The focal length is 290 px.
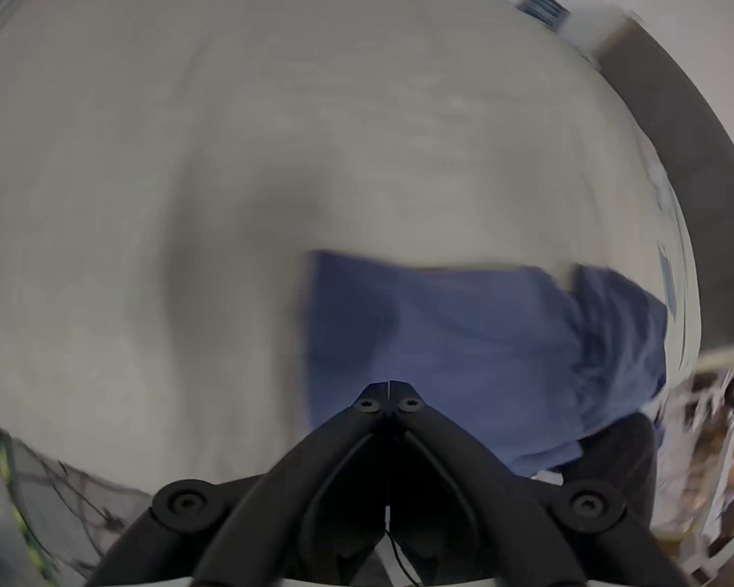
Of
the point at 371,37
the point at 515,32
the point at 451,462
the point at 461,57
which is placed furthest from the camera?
the point at 515,32

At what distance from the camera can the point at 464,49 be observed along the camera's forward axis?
271 mm

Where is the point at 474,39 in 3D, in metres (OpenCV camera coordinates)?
(0.154, -0.366, 0.290)

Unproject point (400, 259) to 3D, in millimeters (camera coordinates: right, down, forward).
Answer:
(21, -22, 186)

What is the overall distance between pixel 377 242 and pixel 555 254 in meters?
0.188

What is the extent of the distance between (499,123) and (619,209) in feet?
0.931

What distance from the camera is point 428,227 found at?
0.196 metres

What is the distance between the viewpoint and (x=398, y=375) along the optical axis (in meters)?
0.175

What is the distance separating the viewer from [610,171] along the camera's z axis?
1.151 ft

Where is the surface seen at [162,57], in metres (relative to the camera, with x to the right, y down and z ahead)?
(-0.185, -0.194, 0.151)

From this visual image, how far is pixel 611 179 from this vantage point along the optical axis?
1.130 feet

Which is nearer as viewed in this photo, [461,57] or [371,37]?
[371,37]

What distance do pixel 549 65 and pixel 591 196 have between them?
34.0 cm

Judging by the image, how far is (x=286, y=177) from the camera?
17.0 cm

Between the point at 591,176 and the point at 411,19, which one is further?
the point at 591,176

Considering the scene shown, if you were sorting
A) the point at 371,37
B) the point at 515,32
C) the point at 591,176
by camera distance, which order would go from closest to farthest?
the point at 371,37 → the point at 591,176 → the point at 515,32

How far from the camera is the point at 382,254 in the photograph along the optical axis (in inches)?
7.21

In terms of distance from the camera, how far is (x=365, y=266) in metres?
0.180

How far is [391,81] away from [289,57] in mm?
95

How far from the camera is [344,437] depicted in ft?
0.252

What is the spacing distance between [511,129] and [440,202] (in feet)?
0.538

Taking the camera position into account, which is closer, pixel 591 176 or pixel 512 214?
pixel 512 214

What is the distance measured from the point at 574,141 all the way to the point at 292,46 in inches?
15.83
